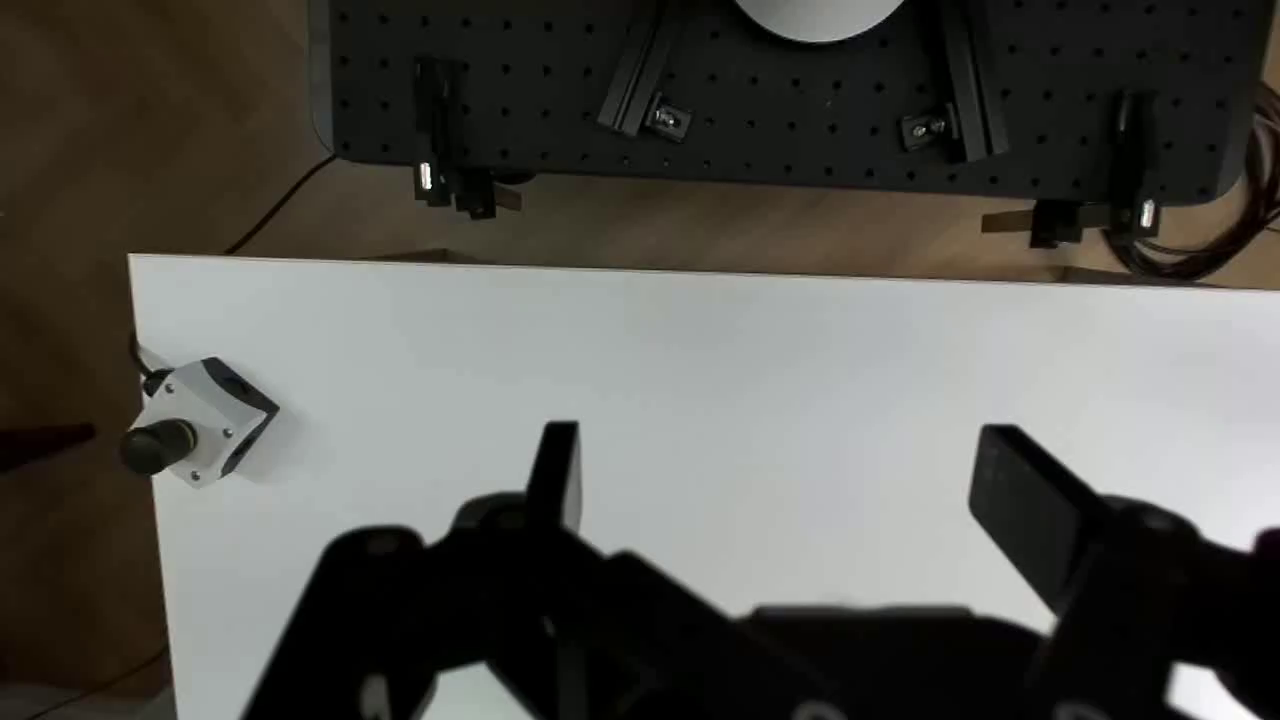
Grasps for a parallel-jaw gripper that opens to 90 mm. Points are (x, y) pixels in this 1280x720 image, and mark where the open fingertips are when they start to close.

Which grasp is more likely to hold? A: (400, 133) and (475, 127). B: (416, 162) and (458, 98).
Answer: A

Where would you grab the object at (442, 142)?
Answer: [[411, 134], [465, 131]]

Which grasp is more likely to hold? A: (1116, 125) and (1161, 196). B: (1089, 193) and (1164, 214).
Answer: B

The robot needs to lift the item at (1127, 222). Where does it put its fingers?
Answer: [[1095, 177], [1165, 175]]

